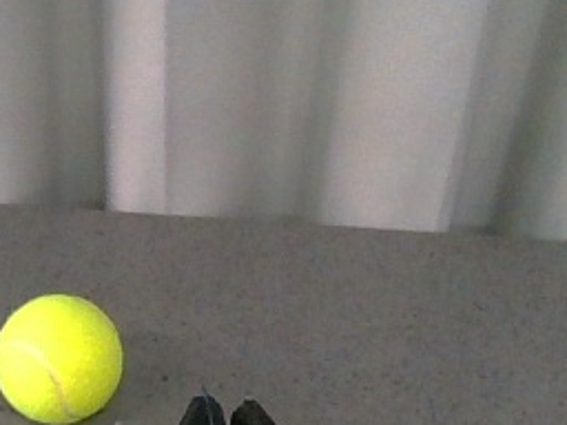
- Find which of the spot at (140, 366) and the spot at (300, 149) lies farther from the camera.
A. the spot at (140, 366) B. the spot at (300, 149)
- B.
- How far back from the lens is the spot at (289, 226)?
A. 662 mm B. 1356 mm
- A.
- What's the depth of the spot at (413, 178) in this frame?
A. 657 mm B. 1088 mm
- A.
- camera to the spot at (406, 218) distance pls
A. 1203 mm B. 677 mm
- B.
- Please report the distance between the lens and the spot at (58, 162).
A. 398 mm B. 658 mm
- B.
